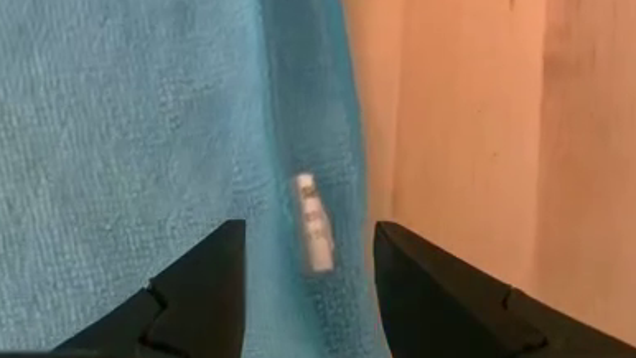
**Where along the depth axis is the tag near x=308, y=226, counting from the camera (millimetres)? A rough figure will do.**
136 millimeters

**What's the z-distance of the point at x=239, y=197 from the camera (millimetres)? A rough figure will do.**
133 millimeters

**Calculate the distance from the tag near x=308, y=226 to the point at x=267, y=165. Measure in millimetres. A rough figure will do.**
19 millimeters

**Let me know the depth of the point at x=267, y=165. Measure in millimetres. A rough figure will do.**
135 millimeters

